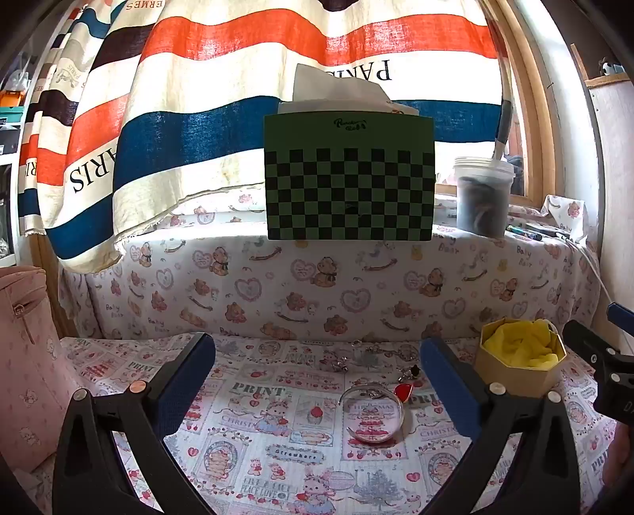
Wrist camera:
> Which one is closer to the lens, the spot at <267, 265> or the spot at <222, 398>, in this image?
Looks like the spot at <222, 398>.
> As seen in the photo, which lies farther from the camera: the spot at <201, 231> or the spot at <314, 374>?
the spot at <201, 231>
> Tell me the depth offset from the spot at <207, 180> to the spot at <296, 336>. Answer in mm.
Depth difference is 55 mm.
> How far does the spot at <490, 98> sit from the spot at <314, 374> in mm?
approx 426 mm
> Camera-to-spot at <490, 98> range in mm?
Looks like 209 mm.
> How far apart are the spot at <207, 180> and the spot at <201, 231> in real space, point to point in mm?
I'd say 89 mm.
